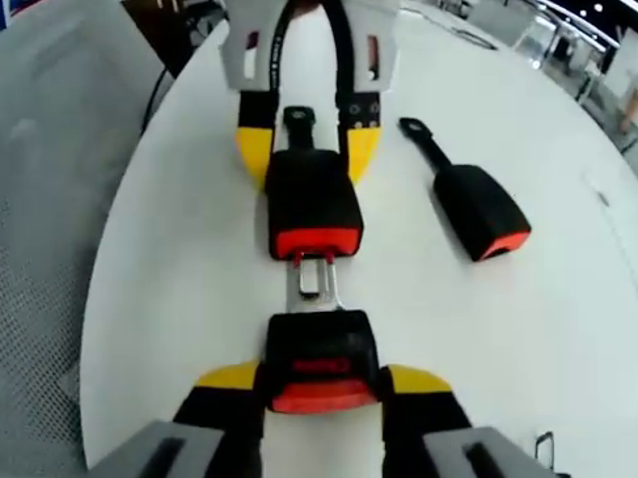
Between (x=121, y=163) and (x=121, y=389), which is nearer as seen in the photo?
(x=121, y=389)

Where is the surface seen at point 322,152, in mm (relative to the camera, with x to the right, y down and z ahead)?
(3, -56, 174)

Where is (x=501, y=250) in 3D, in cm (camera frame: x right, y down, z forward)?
(12.9, 0.8, 16.5)

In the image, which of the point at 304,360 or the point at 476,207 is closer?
the point at 304,360

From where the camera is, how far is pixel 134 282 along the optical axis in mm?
141

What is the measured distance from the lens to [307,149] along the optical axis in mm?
175

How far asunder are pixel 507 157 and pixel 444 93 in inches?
5.03

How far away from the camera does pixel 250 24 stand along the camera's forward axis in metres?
0.108

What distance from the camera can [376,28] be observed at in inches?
4.51

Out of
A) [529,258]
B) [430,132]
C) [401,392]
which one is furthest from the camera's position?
[430,132]

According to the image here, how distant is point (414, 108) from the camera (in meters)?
0.270

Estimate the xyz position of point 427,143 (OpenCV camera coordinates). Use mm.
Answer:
(98, -86, 225)

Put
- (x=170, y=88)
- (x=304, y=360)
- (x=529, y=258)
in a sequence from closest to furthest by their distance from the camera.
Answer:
(x=304, y=360) < (x=529, y=258) < (x=170, y=88)

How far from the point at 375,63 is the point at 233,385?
16.9 centimetres

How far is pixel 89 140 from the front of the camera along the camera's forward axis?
17.1 centimetres

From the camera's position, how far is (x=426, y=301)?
0.152 metres

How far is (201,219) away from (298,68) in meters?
0.245

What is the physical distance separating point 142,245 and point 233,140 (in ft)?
0.370

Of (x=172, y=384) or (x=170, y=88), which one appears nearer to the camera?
(x=172, y=384)

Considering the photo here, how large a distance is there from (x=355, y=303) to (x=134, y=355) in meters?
0.129

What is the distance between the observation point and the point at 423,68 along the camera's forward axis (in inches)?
13.84

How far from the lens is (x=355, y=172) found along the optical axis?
173mm

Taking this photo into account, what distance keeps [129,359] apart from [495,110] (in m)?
0.486
